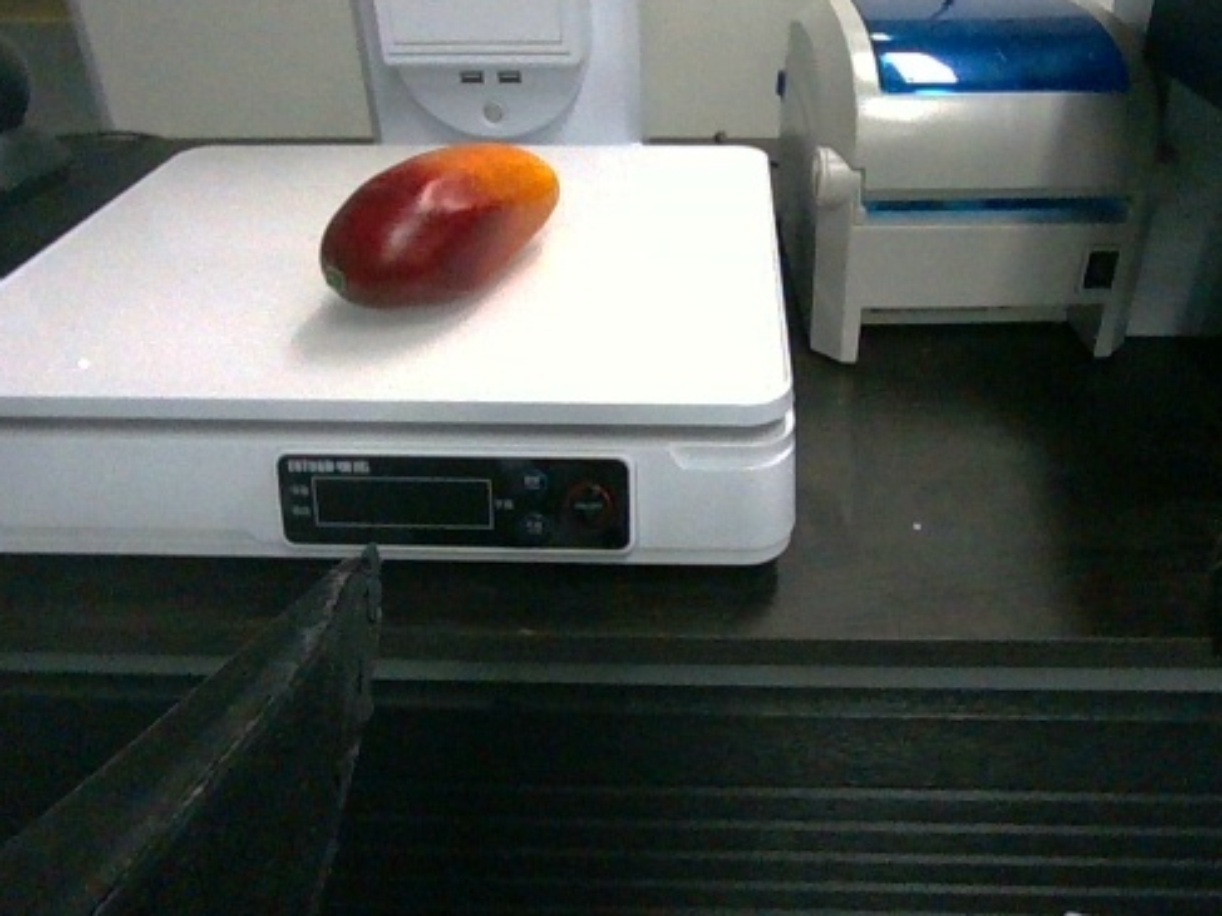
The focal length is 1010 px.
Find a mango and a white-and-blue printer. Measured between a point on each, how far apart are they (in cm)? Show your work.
Mango: pixel (427, 232), depth ≈ 39.8 cm
White-and-blue printer: pixel (967, 134), depth ≈ 49.5 cm
Difference across the image ≈ 24.7 cm
Depth difference = 49.5 − 39.8 = 9.7 cm
Total distance = √(difference across the image² + depth difference²) = √(24.7² + 9.7²) = 26.5 cm
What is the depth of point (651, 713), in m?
0.404
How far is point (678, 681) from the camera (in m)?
0.395
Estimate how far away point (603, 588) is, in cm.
40.5
